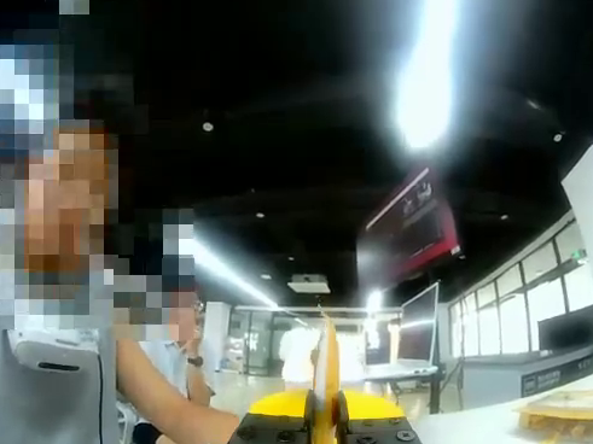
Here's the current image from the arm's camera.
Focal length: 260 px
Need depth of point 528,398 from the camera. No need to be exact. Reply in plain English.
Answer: The range from the camera to point 528,398 is 38 cm.
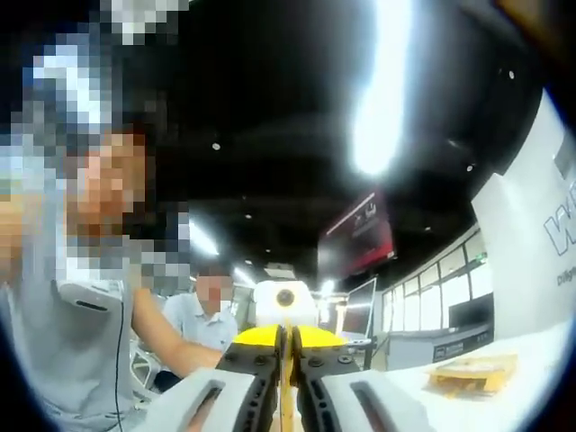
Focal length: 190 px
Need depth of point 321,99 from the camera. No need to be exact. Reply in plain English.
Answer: The range from the camera to point 321,99 is 159 cm.
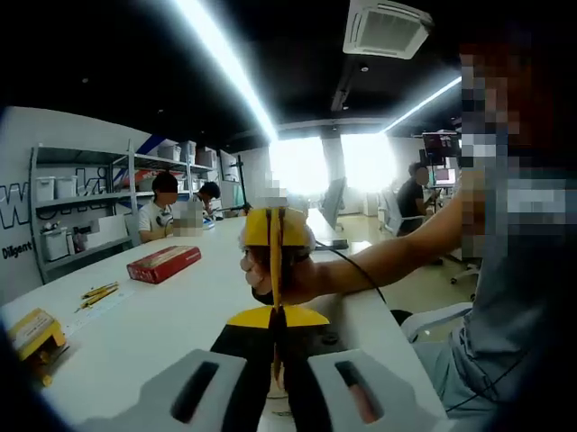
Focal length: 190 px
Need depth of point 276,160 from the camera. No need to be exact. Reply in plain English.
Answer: The range from the camera to point 276,160 is 492 cm.
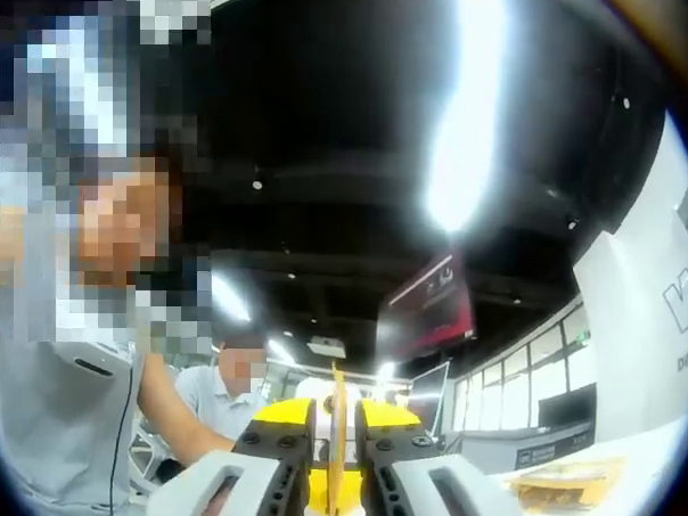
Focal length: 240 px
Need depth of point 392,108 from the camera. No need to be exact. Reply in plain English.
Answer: The range from the camera to point 392,108 is 162 cm.
